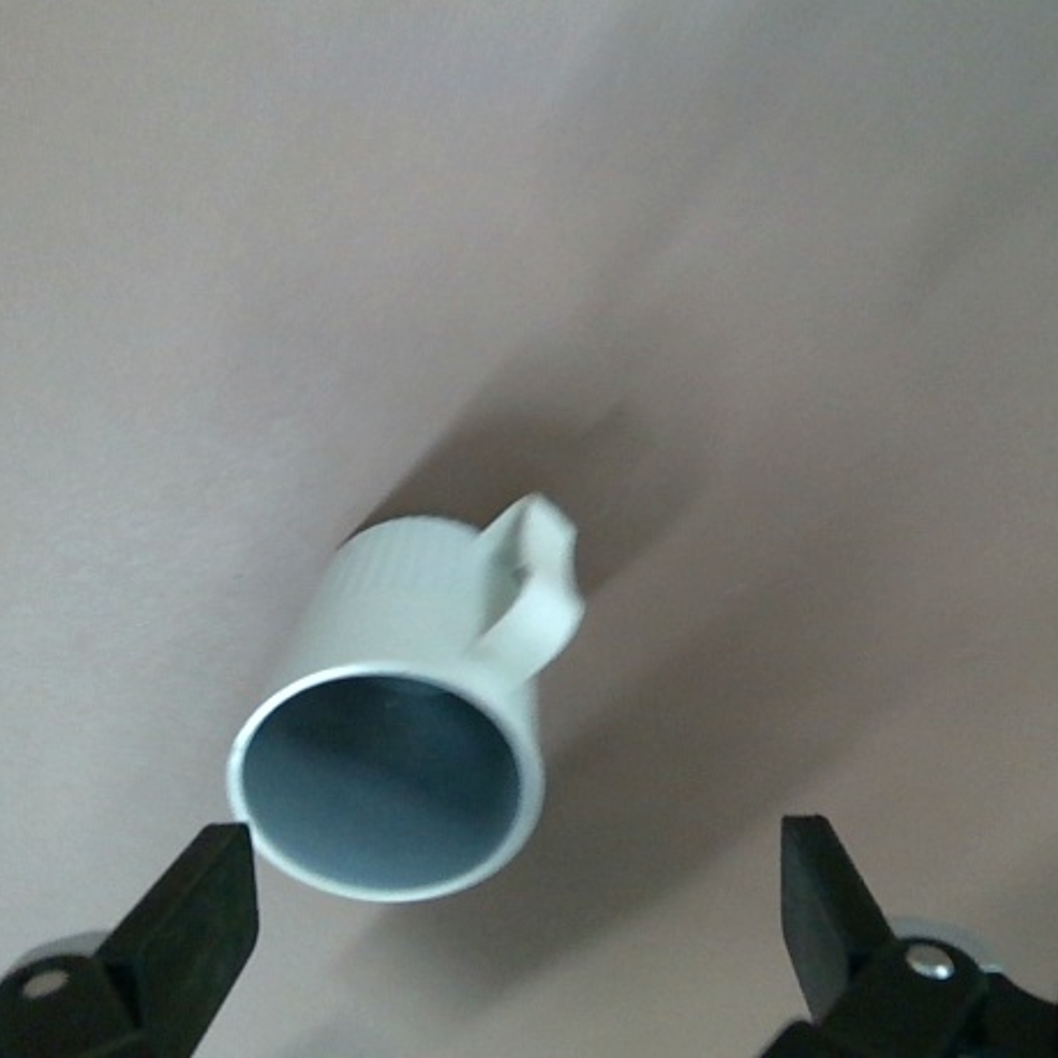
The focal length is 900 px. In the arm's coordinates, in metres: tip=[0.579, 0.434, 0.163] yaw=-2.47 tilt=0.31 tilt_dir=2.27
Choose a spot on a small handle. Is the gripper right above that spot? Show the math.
Small handle: pixel (534, 539)
Spot straight below the gripper: (535, 614)
Error right in the picture ≈ -0.001 m
Error up in the picture ≈ 0.000 m
Picture right, in the arm's axes = (cos(yaw), sin(yaw)) = (cos(-2.47), sin(-2.47)) = (-0.783, -0.622)
Picture up, in the arm's axes = (-sin(yaw), cos(yaw)) = (0.622, -0.783)
Move = error right × picture right + error up × picture up = -0.001 × (-0.783, -0.622) + 0.000 × (0.622, -0.783) = (0.001, 0.001) m
Target = tip + move = (0.579, 0.434) + (0.001, 0.001) = (0.580, 0.435) m
Distance to move = √(0.001² + 0.001²) = 0.001 m
Lined up (within 0.02 m)? 0.001 < 0.02, so yes
